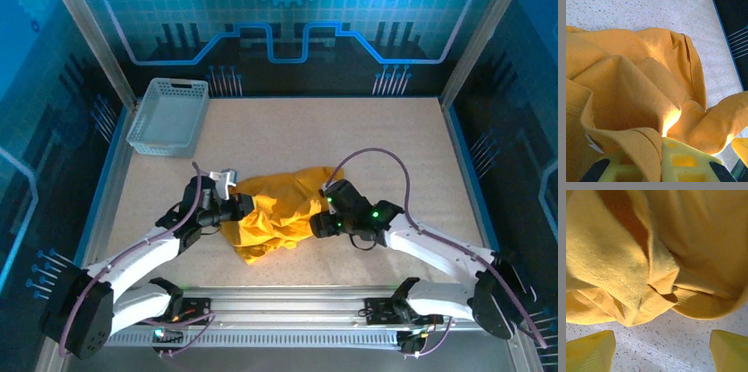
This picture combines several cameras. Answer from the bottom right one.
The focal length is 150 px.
i need the depth for the point at column 684, row 329
In m, please. Use a full sentence. Answer: From where the picture was taken, the point at column 684, row 329 is about 0.18 metres away.
What's the z-distance of the point at column 713, row 309 from the camera in m? Use a full sentence. Answer: The range from the camera to the point at column 713, row 309 is 0.16 metres.
Who's farther from the camera here, the point at column 743, row 224 or the point at column 727, row 352? Use a full sentence. Answer: For the point at column 743, row 224 versus the point at column 727, row 352, the deeper object is the point at column 743, row 224.
Measure the straight-line distance from the point at column 684, row 329 to the point at column 727, row 352. In m, please. Use a full sentence. Answer: In the real scene, the point at column 684, row 329 and the point at column 727, row 352 are separated by 0.11 metres, point to point.
How far is it from the point at column 705, row 345 over to the point at column 713, row 309 in m? Use a full sentence. Answer: The Euclidean distance from the point at column 705, row 345 to the point at column 713, row 309 measures 0.05 metres.
How far does the camera sit from the point at column 675, row 280 in m? Use a full sentence. Answer: The photo places the point at column 675, row 280 at a depth of 0.16 metres.
